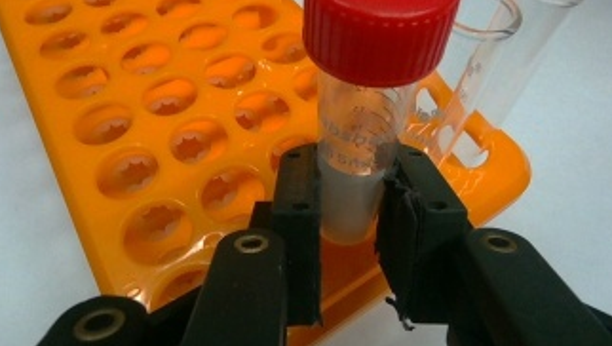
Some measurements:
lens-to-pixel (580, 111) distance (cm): 20
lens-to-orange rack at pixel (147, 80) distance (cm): 14
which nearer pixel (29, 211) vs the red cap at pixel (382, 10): red cap at pixel (382, 10)
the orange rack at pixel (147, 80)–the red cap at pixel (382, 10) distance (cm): 12
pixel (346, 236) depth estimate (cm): 10
